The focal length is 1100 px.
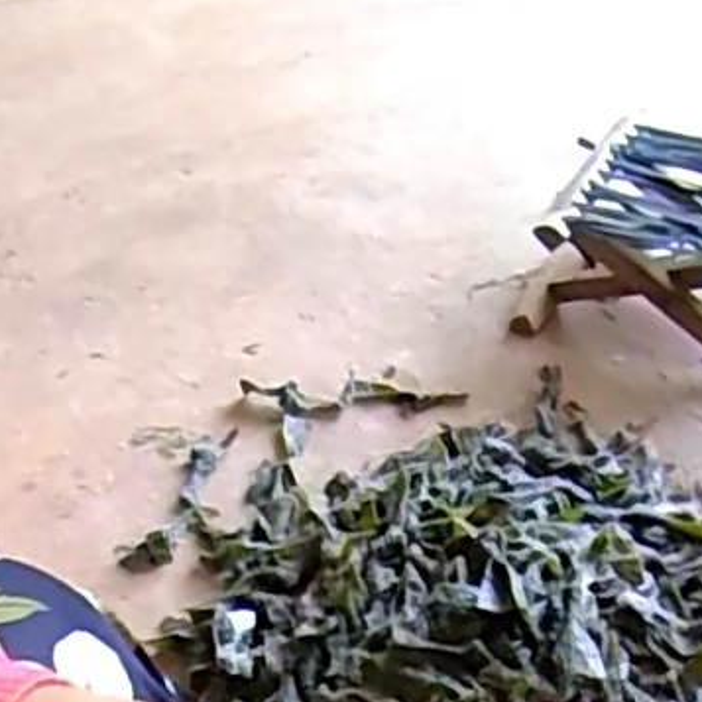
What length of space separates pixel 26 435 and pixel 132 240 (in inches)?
12.88

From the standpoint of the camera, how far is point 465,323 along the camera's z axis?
1.134 metres

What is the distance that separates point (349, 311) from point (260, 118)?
508mm

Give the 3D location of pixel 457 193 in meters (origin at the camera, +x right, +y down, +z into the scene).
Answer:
(0.124, -0.185, 1.284)

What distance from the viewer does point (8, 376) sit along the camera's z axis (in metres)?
1.049

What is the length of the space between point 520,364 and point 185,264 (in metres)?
0.375

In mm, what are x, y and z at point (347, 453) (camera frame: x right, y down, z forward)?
(-4, 89, 959)

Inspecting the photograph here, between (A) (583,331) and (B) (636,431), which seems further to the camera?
(A) (583,331)

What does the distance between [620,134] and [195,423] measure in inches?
21.34

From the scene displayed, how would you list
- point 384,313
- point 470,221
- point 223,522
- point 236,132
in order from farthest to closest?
point 236,132 > point 470,221 > point 384,313 > point 223,522

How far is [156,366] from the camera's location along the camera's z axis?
1.040 m

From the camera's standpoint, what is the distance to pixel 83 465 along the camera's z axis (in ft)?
3.076

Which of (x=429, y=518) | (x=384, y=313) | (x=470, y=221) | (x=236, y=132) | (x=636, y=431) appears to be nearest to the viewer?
(x=429, y=518)

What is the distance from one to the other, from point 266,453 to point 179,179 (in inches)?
19.39

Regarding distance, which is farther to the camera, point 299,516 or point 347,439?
point 347,439

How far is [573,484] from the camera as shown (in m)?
0.873

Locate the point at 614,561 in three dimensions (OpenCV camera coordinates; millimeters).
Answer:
(176, 140, 746)

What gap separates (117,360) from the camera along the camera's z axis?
3.387 ft

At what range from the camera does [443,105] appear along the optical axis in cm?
156.5

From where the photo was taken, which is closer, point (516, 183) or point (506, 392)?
point (506, 392)

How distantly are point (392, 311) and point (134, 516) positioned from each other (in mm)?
355

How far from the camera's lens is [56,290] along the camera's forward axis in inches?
47.00

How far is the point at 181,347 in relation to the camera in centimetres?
105.9
